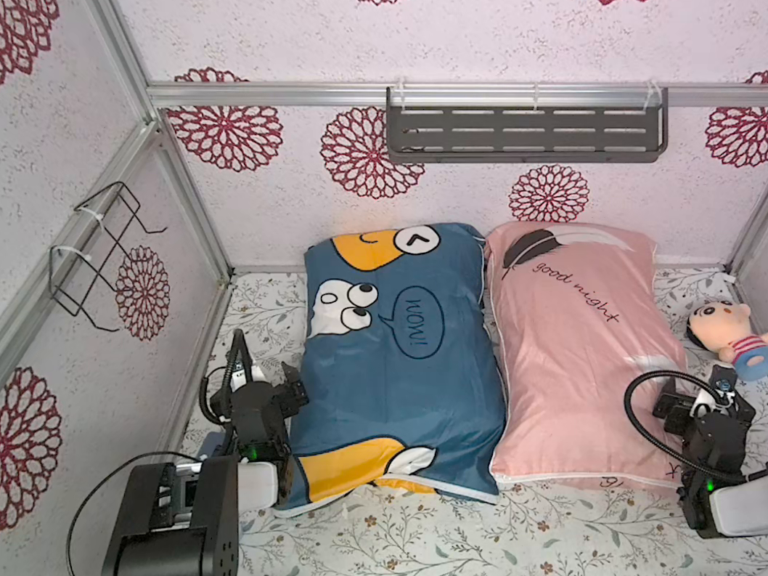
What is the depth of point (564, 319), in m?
0.960
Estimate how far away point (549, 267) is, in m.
1.033
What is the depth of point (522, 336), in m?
0.937
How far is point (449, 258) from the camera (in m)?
1.130
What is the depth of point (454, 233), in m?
1.190
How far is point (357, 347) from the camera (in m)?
1.019
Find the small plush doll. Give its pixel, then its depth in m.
(720, 324), 1.038 m
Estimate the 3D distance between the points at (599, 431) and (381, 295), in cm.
50.2
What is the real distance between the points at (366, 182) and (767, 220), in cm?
84.9
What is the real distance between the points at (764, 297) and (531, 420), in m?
0.757
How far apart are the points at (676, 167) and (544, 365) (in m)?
0.521
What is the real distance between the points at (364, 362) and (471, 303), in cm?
24.5
